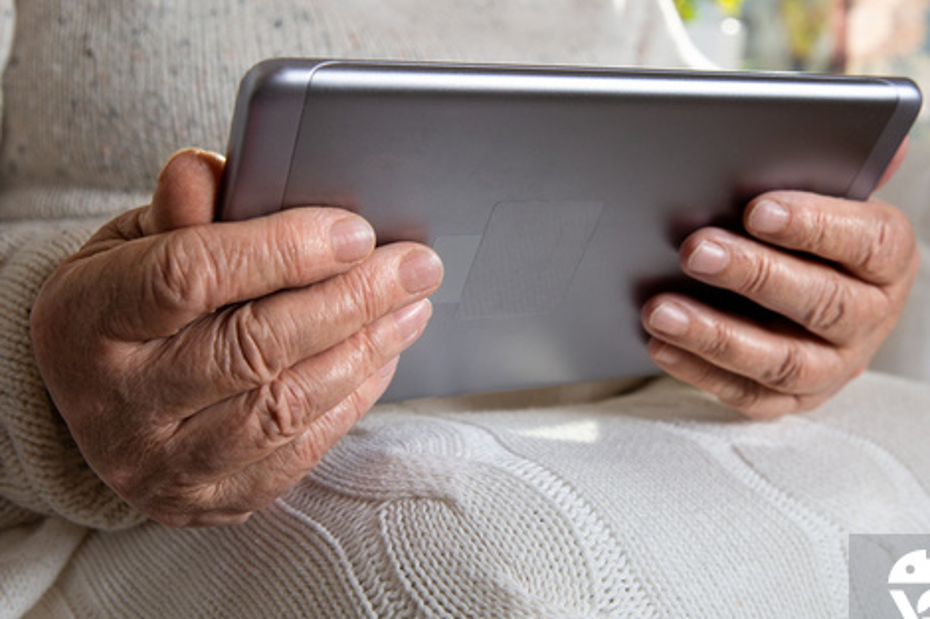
Query: the depth at the tablet computer at (545, 190), in inches? Return JSON.
Result: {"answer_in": 18.1}
Query: the depth at the point at (10, 84), in inches? Return JSON.
Result: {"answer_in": 24.6}
Query: the depth at the point at (719, 341), in inches? Return JSON.
Result: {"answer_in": 21.1}
